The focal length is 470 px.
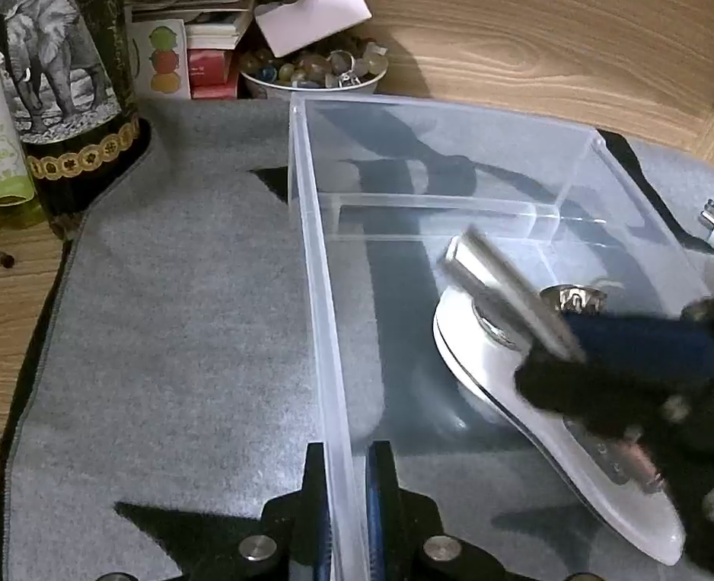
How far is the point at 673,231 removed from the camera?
31.0cm

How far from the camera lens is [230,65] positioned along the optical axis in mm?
272

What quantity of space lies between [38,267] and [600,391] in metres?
0.28

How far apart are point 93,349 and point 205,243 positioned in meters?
0.08

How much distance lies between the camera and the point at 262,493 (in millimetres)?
155

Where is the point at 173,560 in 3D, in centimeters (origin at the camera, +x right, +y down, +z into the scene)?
(-6.4, 9.2, 13.3)

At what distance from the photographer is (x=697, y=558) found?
62 mm

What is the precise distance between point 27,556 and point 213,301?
141mm

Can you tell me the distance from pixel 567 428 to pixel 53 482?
20.6 cm

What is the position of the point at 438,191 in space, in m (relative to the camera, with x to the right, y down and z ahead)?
(0.044, -0.053, 0.244)

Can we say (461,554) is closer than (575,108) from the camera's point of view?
Yes

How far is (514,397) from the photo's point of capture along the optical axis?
0.548 ft

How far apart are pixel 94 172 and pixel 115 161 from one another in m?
0.01

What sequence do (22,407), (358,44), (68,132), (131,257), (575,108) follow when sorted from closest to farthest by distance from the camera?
(22,407) < (68,132) < (131,257) < (358,44) < (575,108)

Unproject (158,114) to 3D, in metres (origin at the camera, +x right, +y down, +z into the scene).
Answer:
(-0.122, -0.112, 0.260)

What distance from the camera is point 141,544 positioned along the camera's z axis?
13.5 cm

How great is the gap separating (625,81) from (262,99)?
37.5cm

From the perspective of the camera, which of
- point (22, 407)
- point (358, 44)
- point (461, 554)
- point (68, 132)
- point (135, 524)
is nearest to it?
point (461, 554)

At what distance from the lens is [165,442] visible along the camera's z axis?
0.534 ft

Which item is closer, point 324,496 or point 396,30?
point 324,496

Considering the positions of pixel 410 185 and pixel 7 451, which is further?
pixel 410 185

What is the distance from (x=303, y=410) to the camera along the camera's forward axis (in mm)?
180

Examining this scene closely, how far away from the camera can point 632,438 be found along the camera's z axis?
9.3 cm
